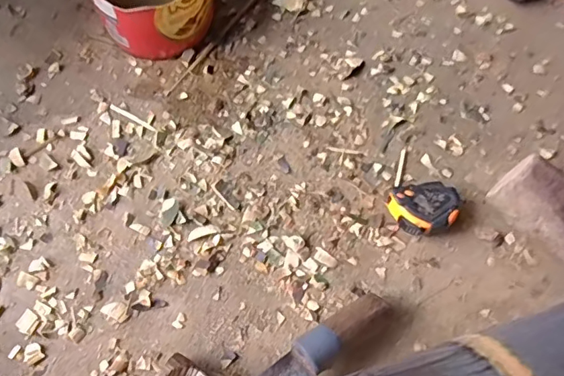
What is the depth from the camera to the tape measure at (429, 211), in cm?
57.2
